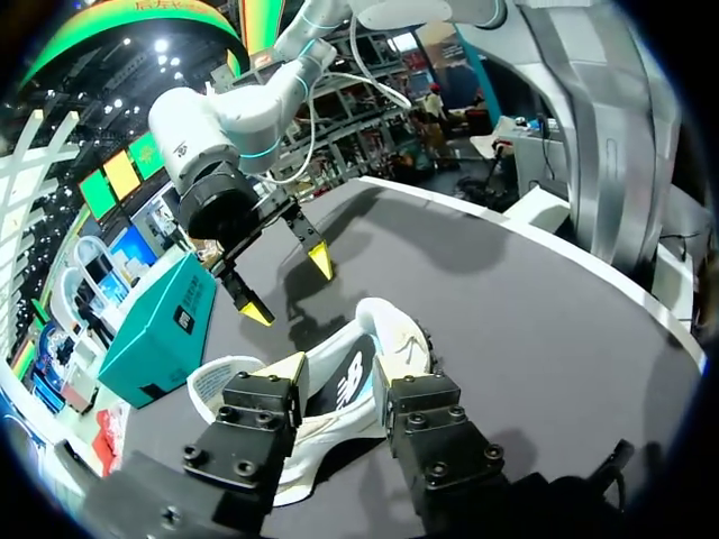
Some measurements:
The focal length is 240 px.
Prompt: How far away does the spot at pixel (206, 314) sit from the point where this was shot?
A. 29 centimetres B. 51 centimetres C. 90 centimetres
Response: B

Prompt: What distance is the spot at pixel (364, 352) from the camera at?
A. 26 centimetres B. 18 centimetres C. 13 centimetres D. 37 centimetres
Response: B

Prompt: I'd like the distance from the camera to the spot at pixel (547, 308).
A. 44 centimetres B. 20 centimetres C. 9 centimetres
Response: B

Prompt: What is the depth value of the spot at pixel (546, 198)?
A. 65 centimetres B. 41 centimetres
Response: A

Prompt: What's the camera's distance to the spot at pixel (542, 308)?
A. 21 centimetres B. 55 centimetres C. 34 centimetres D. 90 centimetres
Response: A

